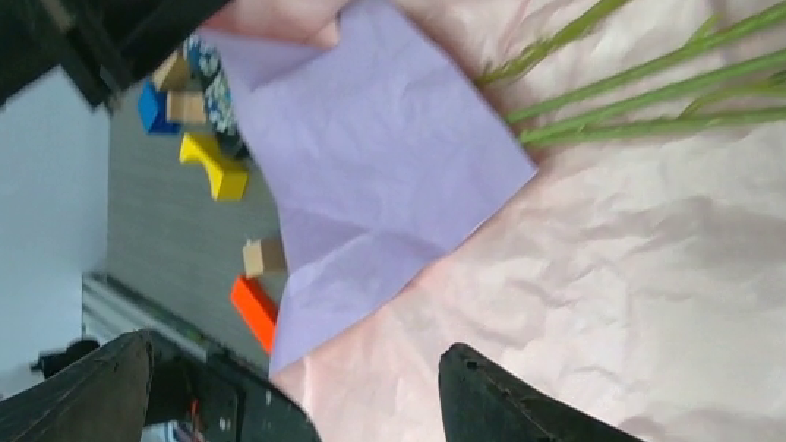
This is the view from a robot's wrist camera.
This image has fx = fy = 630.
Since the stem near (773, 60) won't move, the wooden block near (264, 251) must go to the right in the image to meet it.
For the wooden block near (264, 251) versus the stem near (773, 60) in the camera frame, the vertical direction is down.
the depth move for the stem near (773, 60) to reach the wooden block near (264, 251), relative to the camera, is farther
